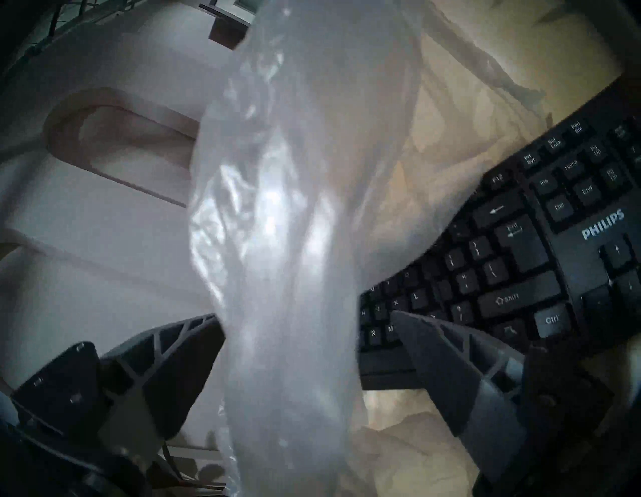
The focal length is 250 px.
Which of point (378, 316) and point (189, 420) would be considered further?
point (189, 420)

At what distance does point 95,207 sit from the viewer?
3.750 ft

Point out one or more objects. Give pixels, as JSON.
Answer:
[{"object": "wrapping", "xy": [287, 242]}]

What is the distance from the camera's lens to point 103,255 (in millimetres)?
1089

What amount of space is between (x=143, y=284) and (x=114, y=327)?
0.276 m

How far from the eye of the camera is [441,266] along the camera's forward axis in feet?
0.542

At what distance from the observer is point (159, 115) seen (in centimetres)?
170.3

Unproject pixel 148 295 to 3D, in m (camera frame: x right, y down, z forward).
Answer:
(-0.952, 0.275, 1.293)

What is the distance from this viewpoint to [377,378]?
0.186 meters

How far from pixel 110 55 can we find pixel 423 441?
2.866m

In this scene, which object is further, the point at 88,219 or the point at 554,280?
the point at 88,219

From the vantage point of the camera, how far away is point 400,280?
0.191m

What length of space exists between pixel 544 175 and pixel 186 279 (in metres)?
1.461

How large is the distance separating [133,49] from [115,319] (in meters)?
2.266

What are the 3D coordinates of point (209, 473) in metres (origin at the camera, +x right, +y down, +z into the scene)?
(-0.498, 1.068, 0.935)

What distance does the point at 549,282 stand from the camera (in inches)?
4.17

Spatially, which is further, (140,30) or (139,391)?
(140,30)

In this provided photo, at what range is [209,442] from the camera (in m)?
1.149
